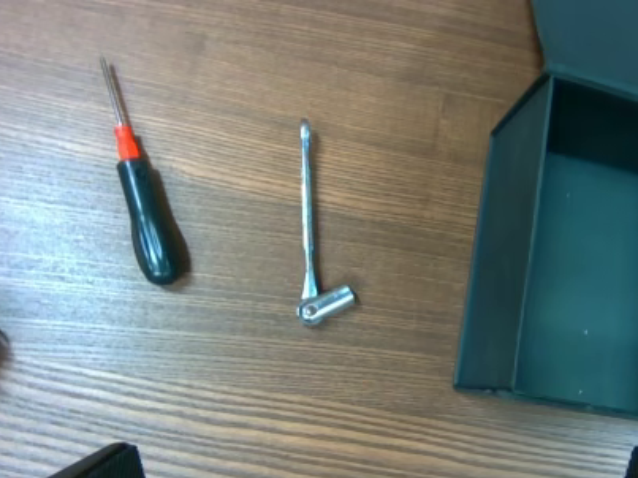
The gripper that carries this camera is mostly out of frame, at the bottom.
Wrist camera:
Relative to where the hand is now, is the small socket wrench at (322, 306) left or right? Left.
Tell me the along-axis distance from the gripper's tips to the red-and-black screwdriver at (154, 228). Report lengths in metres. 0.204 metres.
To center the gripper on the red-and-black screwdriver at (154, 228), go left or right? Left.
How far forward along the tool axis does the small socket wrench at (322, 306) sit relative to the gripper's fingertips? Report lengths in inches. 7.9 inches.
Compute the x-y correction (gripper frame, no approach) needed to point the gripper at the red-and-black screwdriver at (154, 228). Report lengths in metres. Left: 0.132 metres, down: 0.026 metres.
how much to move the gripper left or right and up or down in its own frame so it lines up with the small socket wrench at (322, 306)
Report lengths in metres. Left: 0.039 metres, down: 0.074 metres.
